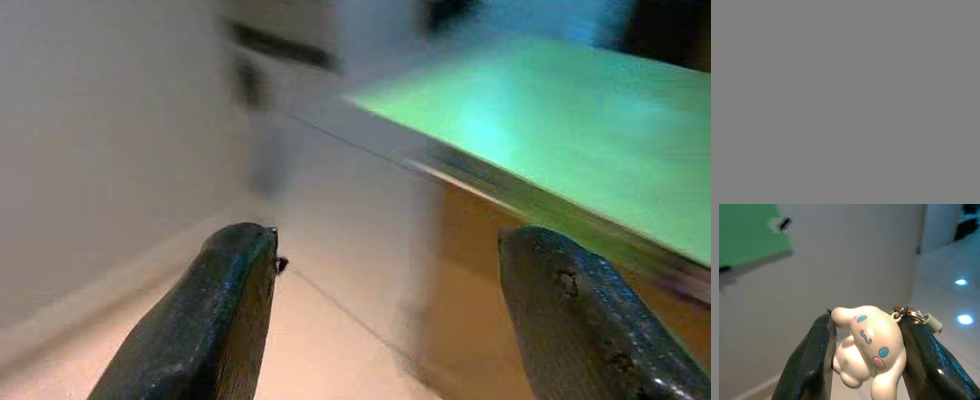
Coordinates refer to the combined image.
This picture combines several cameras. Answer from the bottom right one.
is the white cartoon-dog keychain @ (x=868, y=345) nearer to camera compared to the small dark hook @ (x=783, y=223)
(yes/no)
yes
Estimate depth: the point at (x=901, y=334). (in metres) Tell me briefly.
The distance between the lens and the point at (x=901, y=334) is 0.077 metres.
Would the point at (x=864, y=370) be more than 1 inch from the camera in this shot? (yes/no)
yes
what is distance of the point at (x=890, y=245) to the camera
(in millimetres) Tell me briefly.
From where the picture was taken, the point at (x=890, y=245) is about 804 millimetres away.
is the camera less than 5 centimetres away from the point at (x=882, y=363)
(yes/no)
no
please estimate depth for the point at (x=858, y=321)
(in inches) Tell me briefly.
From where the picture was taken, the point at (x=858, y=321) is about 3.2 inches away.
